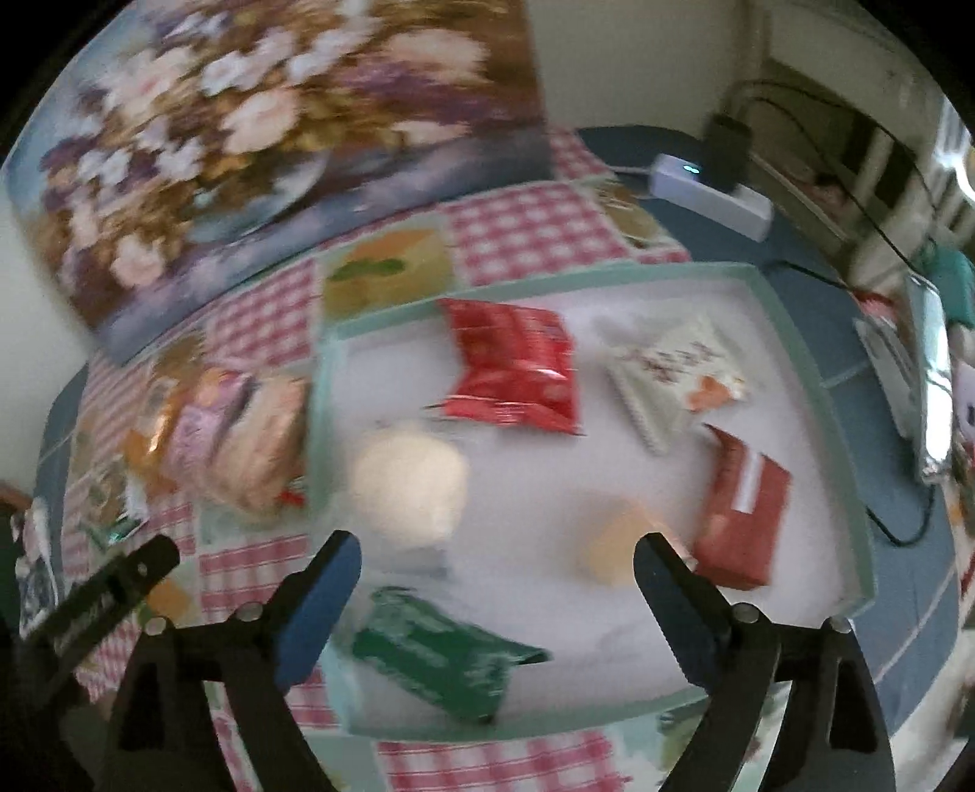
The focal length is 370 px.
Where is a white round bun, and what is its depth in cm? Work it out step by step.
Position in the image: (412, 482)
Endpoints: (384, 536), (433, 434)
Apparent span = √((433 - 384)² + (536 - 434)²) = 113 px
Real span ≈ 5.0 cm
Distance = focal length × real span / apparent span = 370 × 5.0 / 113 = 16.4 cm
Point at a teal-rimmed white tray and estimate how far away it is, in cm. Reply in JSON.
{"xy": [811, 390], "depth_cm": 16.6}
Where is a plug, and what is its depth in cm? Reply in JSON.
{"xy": [713, 183], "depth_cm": 23.0}
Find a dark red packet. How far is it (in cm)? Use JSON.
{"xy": [744, 512], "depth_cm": 14.2}
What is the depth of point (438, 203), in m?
0.30
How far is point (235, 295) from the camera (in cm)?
29.5
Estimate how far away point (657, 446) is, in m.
0.18
